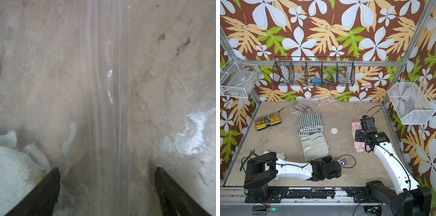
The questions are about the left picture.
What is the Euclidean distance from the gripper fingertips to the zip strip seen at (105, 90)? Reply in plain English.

The gap is 7.7 centimeters.

